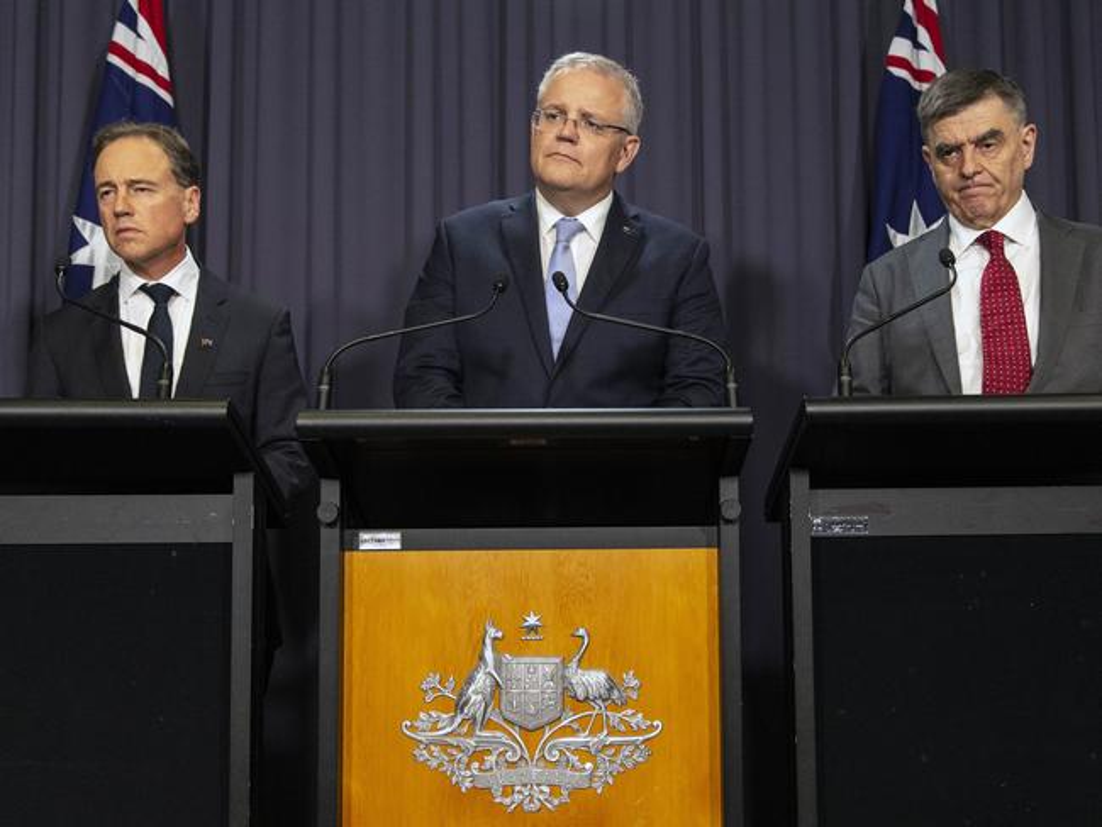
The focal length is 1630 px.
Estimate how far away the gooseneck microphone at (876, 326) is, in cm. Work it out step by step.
Edge pixels: (955, 255), (837, 380)
Physical size parallel to the image plane ~ 25.8 cm
Size in pixels = sqrt((955 - 837)**2 + (380 - 255)**2) = 172 px
Depth = focal length * physical size / size in pixels = 1630 * 25.8 / 172 = 244.5 cm
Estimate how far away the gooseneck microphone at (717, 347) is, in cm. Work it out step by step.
Edge pixels: (553, 272), (737, 384)
Physical size parallel to the image plane ~ 33.1 cm
Size in pixels = sqrt((737 - 553)**2 + (384 - 272)**2) = 215 px
Depth = focal length * physical size / size in pixels = 1630 * 33.1 / 215 = 250.9 cm
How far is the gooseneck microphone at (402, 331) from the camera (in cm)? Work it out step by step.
Edge pixels: (316, 390), (503, 278)
Physical size parallel to the image plane ~ 32.5 cm
Size in pixels = sqrt((503 - 316)**2 + (390 - 278)**2) = 218 px
Depth = focal length * physical size / size in pixels = 1630 * 32.5 / 218 = 243.0 cm
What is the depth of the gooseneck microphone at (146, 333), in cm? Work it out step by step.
Edge pixels: (57, 261), (173, 379)
Physical size parallel to the image plane ~ 26.1 cm
Size in pixels = sqrt((173 - 57)**2 + (379 - 261)**2) = 165 px
Depth = focal length * physical size / size in pixels = 1630 * 26.1 / 165 = 257.8 cm
